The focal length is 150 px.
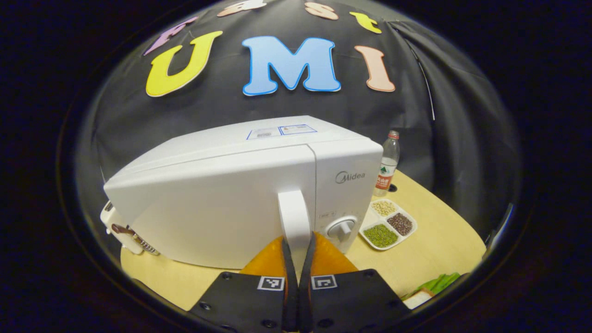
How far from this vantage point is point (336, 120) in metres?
0.51

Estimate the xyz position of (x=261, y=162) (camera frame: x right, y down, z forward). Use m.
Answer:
(-0.026, -0.006, 0.108)

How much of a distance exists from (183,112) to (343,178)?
52.7 cm

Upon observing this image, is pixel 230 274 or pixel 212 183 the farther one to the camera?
pixel 212 183

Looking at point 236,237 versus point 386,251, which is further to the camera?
point 386,251

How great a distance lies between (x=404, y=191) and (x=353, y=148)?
0.45m

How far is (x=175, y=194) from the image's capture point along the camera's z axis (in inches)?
4.07

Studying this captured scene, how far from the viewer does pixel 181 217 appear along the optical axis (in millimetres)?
117

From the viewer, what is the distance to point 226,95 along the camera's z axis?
38.5 cm

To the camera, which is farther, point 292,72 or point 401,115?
point 401,115

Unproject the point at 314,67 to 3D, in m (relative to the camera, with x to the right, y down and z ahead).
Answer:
(0.063, -0.412, 0.403)

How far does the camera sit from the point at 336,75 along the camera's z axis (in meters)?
0.43

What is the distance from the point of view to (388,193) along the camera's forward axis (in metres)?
0.41

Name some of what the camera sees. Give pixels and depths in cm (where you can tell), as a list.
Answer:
- water bottle [386, 163]
- white toaster [115, 224]
- white microwave [222, 194]: 11.2 cm
- vertical door handle [292, 213]: 11.0 cm

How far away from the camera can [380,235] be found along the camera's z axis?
269 millimetres

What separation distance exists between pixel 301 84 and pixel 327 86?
0.10 m

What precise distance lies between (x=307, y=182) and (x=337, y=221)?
0.08 meters

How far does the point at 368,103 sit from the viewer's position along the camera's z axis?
494 millimetres
